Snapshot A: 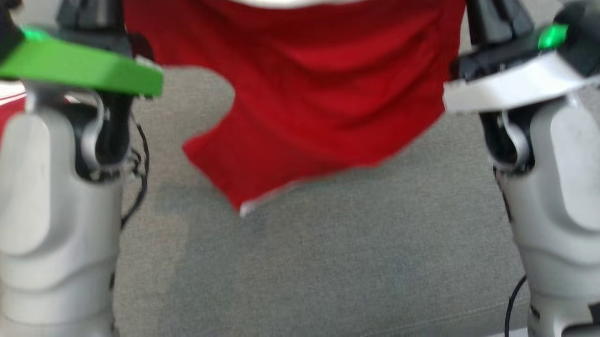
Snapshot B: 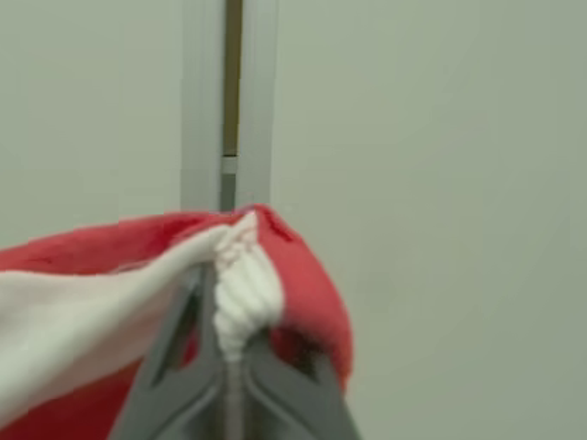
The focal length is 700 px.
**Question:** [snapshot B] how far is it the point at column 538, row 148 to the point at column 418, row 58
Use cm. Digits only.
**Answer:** 12.3

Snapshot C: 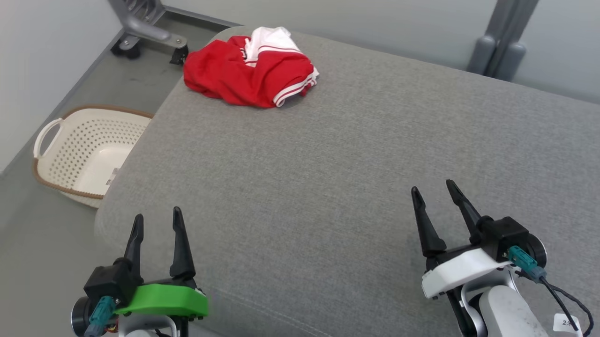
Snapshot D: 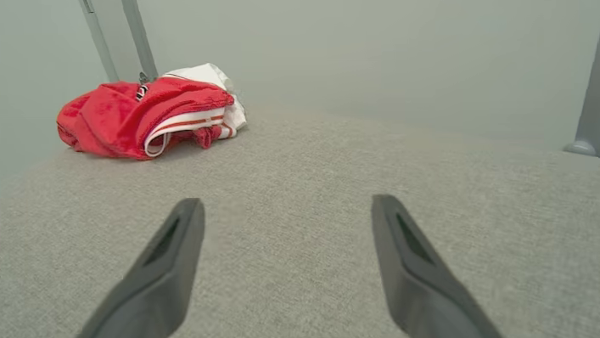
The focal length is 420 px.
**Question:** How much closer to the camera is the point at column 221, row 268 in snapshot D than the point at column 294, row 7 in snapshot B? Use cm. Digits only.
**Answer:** 35.8

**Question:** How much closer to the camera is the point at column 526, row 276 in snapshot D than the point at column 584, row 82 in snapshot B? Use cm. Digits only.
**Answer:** 36.4

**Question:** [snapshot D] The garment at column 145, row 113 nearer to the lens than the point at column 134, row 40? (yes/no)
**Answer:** yes

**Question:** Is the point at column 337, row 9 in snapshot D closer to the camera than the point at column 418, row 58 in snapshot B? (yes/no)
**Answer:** no

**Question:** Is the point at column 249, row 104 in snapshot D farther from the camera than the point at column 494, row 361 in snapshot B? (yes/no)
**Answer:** no

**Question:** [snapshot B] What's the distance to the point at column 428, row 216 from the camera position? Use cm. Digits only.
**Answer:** 61.3

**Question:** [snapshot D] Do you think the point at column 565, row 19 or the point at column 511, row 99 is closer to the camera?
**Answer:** point at column 565, row 19

